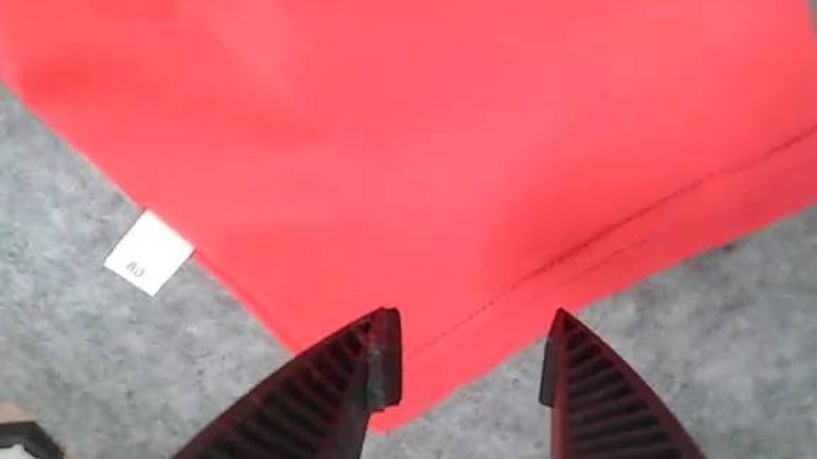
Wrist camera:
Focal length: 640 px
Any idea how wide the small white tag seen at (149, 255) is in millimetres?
17 mm
